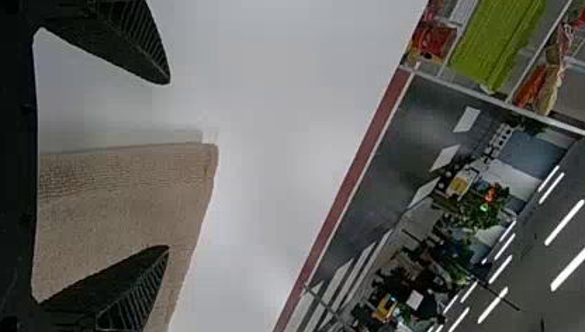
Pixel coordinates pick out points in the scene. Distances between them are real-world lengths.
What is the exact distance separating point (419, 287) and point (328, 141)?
26.353ft

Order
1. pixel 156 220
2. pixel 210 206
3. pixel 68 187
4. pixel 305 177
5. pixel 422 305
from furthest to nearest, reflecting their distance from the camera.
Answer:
pixel 422 305 > pixel 305 177 > pixel 210 206 > pixel 156 220 > pixel 68 187

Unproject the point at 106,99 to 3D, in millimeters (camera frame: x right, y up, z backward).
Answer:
(-131, 47, -212)

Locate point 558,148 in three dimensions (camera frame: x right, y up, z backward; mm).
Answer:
(7784, 512, -8792)

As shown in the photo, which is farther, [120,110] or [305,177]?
[305,177]

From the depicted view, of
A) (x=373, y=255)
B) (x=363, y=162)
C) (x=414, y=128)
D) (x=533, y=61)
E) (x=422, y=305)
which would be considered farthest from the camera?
(x=422, y=305)

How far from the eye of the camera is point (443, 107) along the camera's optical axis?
4.346 meters

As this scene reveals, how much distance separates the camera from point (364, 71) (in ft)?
1.513

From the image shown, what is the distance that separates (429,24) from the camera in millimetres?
1353

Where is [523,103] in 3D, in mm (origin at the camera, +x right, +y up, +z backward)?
(864, 234, -1124)

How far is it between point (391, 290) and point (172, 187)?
808.0 cm

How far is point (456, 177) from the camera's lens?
8.067 meters

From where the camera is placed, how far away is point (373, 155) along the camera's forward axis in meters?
3.223

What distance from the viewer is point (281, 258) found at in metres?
0.599

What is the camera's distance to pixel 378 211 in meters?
4.559

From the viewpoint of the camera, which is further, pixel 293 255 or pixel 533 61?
pixel 533 61

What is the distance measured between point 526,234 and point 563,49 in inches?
360.48

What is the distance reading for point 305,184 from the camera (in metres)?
0.512

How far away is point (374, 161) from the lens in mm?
3315

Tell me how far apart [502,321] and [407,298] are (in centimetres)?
190.3

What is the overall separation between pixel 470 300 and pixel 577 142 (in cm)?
571.5

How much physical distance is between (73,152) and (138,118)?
0.050 meters

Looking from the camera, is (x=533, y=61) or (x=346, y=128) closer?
(x=346, y=128)
